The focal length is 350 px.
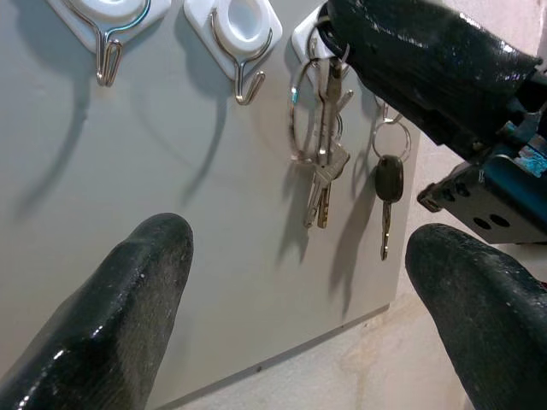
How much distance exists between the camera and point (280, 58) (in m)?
0.189

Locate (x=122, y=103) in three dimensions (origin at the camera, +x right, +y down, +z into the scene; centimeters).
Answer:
(-6.5, -4.1, 14.4)

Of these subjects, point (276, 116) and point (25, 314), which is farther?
point (276, 116)

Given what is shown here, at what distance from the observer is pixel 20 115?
0.406 feet

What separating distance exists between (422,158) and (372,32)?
20.8 cm

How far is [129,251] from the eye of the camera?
7.4 centimetres

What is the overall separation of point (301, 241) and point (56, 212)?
0.138 m

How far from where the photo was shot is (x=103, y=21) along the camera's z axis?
0.430ft

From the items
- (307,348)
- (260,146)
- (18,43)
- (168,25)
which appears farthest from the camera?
(307,348)

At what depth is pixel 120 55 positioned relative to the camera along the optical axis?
0.139 meters

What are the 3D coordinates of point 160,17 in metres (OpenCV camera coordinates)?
(-0.051, -0.078, 0.146)

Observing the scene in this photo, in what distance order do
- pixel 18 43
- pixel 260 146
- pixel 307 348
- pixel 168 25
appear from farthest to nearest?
pixel 307 348 → pixel 260 146 → pixel 168 25 → pixel 18 43

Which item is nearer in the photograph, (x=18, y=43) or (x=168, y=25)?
(x=18, y=43)

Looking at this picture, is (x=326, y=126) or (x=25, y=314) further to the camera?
(x=326, y=126)

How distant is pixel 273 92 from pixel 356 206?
0.108 m

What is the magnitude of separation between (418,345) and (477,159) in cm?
33.4

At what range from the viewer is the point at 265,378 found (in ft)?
0.777

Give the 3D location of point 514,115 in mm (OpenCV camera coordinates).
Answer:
(71, -26, 105)

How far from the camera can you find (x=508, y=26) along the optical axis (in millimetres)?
367

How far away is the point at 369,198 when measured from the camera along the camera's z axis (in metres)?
0.263

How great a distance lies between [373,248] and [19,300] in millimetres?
230

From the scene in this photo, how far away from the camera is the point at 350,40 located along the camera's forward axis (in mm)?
120

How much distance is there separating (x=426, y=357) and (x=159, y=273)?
0.418m
